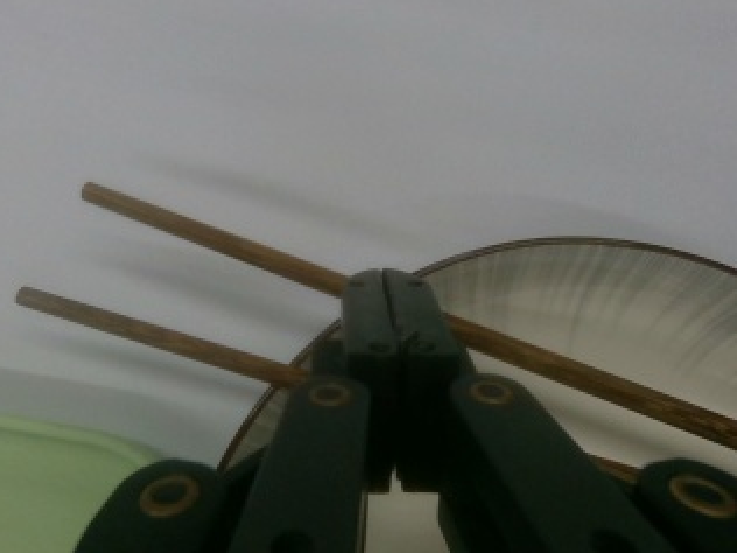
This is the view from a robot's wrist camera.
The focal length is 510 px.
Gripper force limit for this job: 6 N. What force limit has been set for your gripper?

6 N

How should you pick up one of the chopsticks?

Pinch it gently near the middle

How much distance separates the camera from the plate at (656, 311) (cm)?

16.6 cm

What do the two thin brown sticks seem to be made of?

Wood, by the look of it

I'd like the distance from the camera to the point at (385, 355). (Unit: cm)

7.8 cm

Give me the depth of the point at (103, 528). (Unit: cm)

4.9 cm

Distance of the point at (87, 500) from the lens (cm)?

15.0 cm

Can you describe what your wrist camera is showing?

A dark gripper is in front of two brown chopsticks lying across a round, dark-rimmed dish on a pale surface, with a light green object at the lower left.

